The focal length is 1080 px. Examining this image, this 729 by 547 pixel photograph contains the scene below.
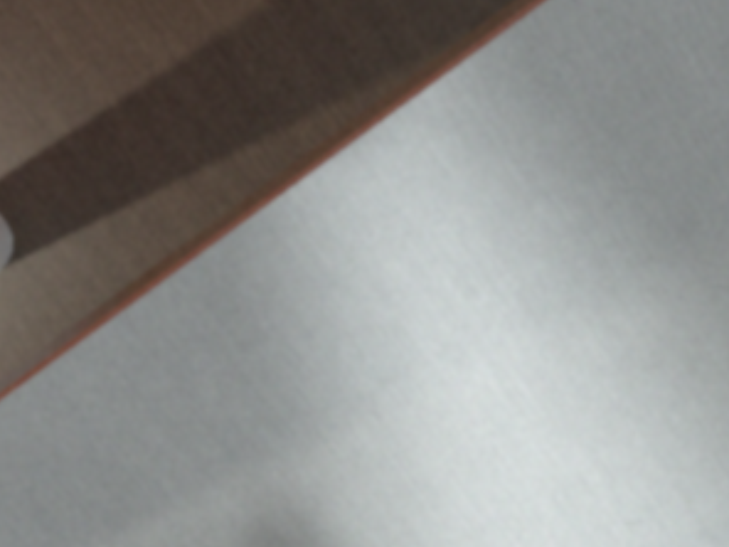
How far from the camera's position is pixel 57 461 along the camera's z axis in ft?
1.192

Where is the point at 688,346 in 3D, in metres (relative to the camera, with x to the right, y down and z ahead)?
(0.108, 0.025, 0.365)

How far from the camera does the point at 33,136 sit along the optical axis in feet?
4.163

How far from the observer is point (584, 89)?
340mm

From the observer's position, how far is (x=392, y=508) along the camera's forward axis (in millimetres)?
375

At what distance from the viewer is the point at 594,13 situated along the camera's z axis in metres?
0.335

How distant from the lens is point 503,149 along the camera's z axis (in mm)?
344

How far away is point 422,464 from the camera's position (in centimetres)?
37.1

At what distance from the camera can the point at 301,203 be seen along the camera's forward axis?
13.56 inches

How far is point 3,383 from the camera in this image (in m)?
0.370
